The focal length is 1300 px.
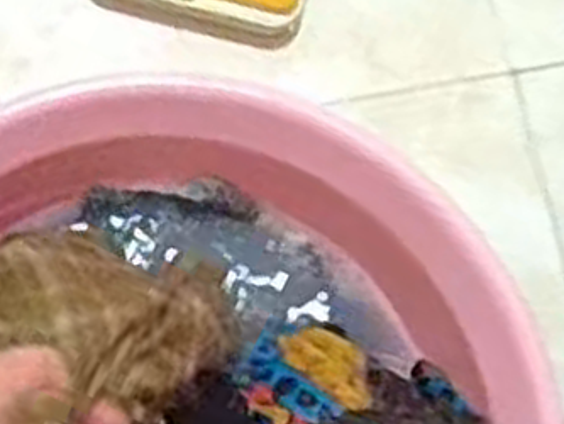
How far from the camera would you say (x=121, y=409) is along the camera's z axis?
1.586ft

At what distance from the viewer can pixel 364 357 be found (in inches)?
26.03

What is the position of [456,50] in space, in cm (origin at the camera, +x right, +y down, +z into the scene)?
(10.2, -9.6, 77.7)

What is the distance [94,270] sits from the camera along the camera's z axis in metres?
0.54

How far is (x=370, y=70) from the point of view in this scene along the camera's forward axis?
76.7cm

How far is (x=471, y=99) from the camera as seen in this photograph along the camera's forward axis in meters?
0.77

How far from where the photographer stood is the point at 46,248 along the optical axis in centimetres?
54.6

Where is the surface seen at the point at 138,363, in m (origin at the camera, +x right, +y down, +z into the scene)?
(-0.056, 0.058, 0.499)

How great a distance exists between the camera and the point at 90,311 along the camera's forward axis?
20.02 inches

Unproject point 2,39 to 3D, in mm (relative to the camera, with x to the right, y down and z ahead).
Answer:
(-164, -101, 745)

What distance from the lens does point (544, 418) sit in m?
0.59

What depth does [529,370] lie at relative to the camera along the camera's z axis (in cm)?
59.6

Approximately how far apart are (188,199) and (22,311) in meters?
0.19
